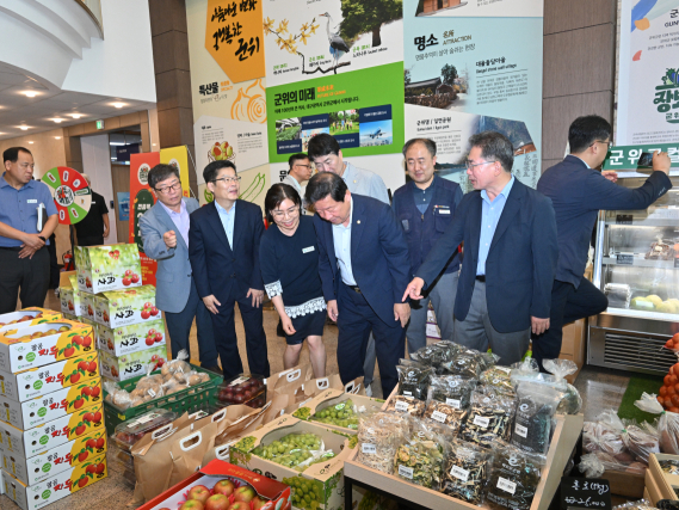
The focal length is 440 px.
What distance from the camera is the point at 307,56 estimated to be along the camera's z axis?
544cm

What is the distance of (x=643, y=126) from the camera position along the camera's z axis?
11.2 feet

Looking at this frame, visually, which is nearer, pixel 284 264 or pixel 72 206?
pixel 284 264

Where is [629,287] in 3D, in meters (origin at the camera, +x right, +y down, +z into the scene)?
(2.44, 0.27, 3.72)

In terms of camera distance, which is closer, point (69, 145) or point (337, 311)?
point (337, 311)

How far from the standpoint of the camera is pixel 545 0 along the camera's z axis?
3819 mm

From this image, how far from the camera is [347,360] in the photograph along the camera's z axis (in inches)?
108

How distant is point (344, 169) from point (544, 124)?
198 cm

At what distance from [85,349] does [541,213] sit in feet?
7.93

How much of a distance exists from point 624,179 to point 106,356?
4.27m

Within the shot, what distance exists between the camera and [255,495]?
159 centimetres

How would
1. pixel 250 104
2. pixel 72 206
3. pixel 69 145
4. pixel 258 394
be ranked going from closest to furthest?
1. pixel 258 394
2. pixel 72 206
3. pixel 250 104
4. pixel 69 145

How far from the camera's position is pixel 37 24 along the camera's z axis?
4859 millimetres

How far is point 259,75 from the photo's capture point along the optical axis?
5.90 meters

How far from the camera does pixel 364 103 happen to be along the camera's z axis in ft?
16.6

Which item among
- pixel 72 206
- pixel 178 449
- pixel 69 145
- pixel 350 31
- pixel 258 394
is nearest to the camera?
pixel 178 449

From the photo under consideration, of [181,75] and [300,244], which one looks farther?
[181,75]

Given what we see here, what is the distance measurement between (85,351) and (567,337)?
135 inches

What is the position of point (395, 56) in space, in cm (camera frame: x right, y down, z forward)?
(61, -215, 477)

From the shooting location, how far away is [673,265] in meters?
3.44

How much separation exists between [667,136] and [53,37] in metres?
6.44

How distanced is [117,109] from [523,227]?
7113 millimetres

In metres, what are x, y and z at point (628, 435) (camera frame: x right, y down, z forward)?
(1.36, 0.85, 2.08)
